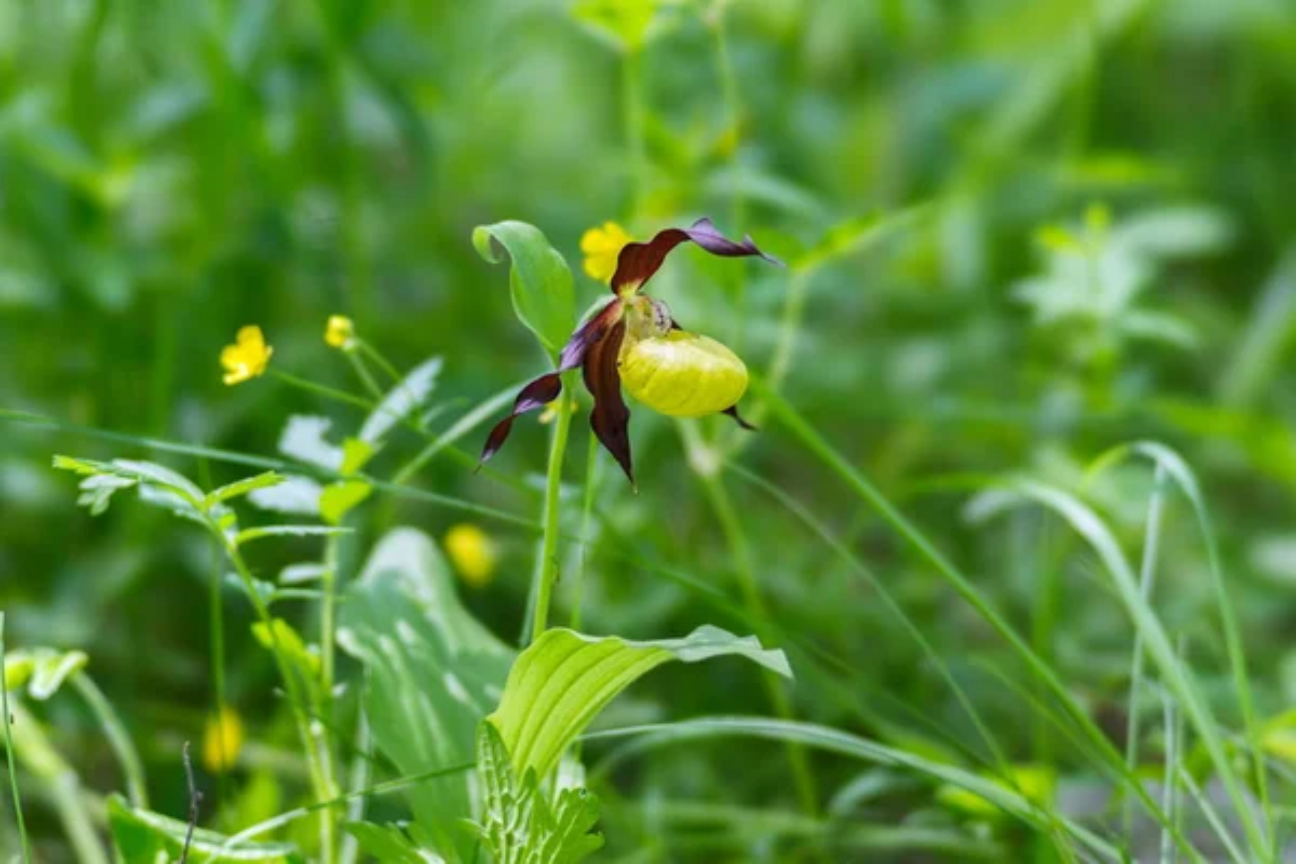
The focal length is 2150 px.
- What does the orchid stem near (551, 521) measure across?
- Around 0.3cm, I'd say.
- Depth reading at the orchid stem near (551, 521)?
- About 57.2cm from the camera.
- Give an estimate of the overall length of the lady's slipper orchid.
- Best guess, 8.9cm.
